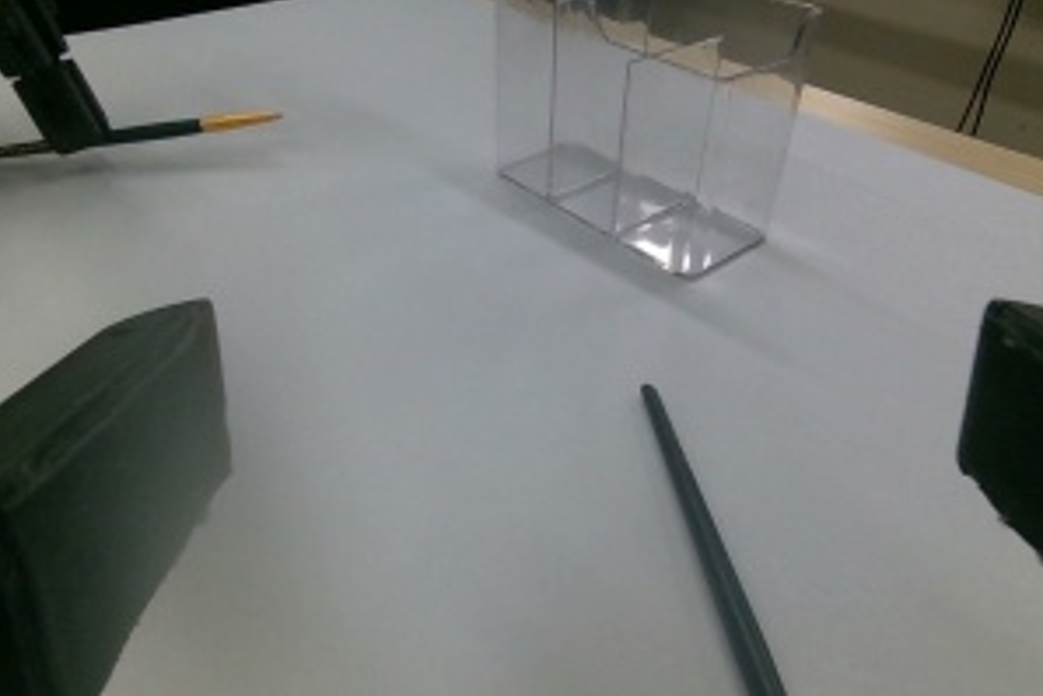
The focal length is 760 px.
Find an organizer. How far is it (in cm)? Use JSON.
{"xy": [652, 57], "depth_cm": 27.8}
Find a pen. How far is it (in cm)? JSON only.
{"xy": [736, 613], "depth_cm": 18.4}
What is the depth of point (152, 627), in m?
0.183
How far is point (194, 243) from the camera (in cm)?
32.6
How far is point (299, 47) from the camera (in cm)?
54.3
